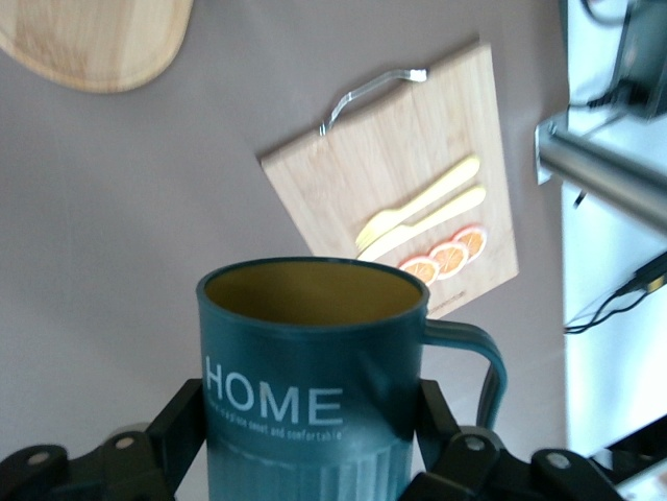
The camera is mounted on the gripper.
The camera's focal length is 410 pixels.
Tell me how far into the scene the point at (121, 70) sits, measured from the camera. In cm, please.
29.8
Tell me how far into the scene the point at (451, 172) sits, measured from the camera. In cm, please.
43.3
Tell me how far into the scene the point at (579, 63) sits, measured from the camera. In cm, please.
44.0
